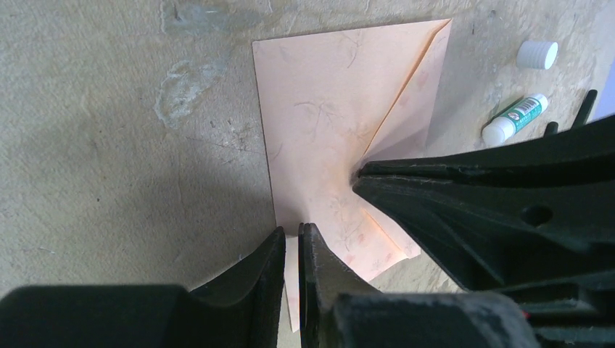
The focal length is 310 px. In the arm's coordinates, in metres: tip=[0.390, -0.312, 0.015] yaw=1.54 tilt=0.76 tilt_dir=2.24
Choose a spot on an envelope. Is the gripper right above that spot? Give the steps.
Envelope: pixel (347, 81)
Where the gripper would land: (289, 223)
Gap right in the image ≈ 0.031 m
Gap up in the image ≈ 0.065 m
Image right, in the arm's axes = (cos(yaw), sin(yaw)) = (cos(1.54), sin(1.54)) = (0.031, 1.000)
Image up, in the arm's axes = (-sin(yaw), cos(yaw)) = (-1.000, 0.031)
Move = gap right * image right + gap up * image up = 0.031 * (0.031, 1.000) + 0.065 * (-1.000, 0.031) = (-0.064, 0.033) m
Goal = tip + move = (0.390, -0.312) + (-0.064, 0.033) = (0.326, -0.279) m
Length of the move = sqrt((-0.064)^2 + 0.033^2) = 0.072 m
Lined up (within 0.02 m)? 0.072 >= 0.02, so no
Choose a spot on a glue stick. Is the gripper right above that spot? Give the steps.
Glue stick: pixel (518, 116)
Where the gripper would land: (289, 223)
Gap right in the image ≈ 0.211 m
Gap up in the image ≈ 0.033 m
Image right, in the arm's axes = (cos(yaw), sin(yaw)) = (cos(1.54), sin(1.54)) = (0.031, 1.000)
Image up, in the arm's axes = (-sin(yaw), cos(yaw)) = (-1.000, 0.031)
Move = gap right * image right + gap up * image up = 0.211 * (0.031, 1.000) + 0.033 * (-1.000, 0.031) = (-0.026, 0.212) m
Goal = tip + move = (0.390, -0.312) + (-0.026, 0.212) = (0.364, -0.100) m
Length of the move = sqrt((-0.026)^2 + 0.212^2) = 0.214 m
Lined up (within 0.02 m)? 0.214 >= 0.02, so no
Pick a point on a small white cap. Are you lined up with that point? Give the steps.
Small white cap: pixel (537, 54)
Where the gripper would land: (289, 223)
Gap right in the image ≈ 0.216 m
Gap up in the image ≈ 0.079 m
Image right, in the arm's axes = (cos(yaw), sin(yaw)) = (cos(1.54), sin(1.54)) = (0.031, 1.000)
Image up, in the arm's axes = (-sin(yaw), cos(yaw)) = (-1.000, 0.031)
Move = gap right * image right + gap up * image up = 0.216 * (0.031, 1.000) + 0.079 * (-1.000, 0.031) = (-0.072, 0.218) m
Goal = tip + move = (0.390, -0.312) + (-0.072, 0.218) = (0.318, -0.094) m
Length of the move = sqrt((-0.072)^2 + 0.218^2) = 0.230 m
Lined up (within 0.02 m)? 0.230 >= 0.02, so no
